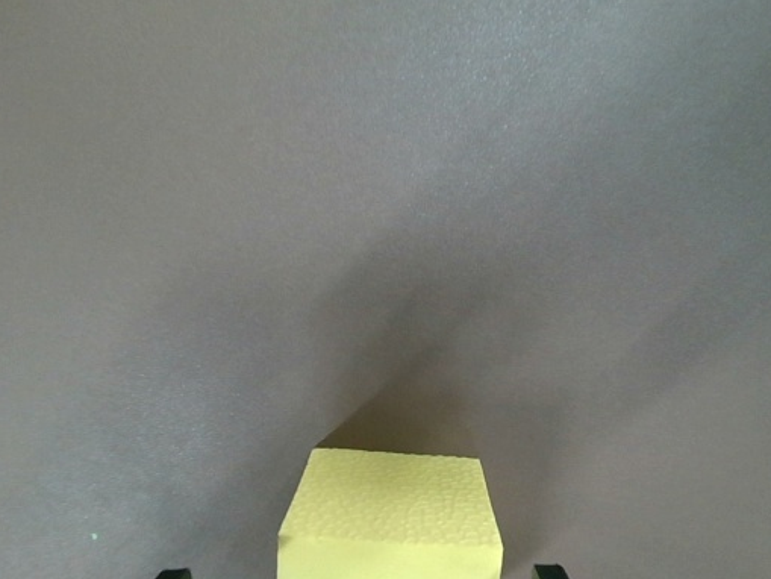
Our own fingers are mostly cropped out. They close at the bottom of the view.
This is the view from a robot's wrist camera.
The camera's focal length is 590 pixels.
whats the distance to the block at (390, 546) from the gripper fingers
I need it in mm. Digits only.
15
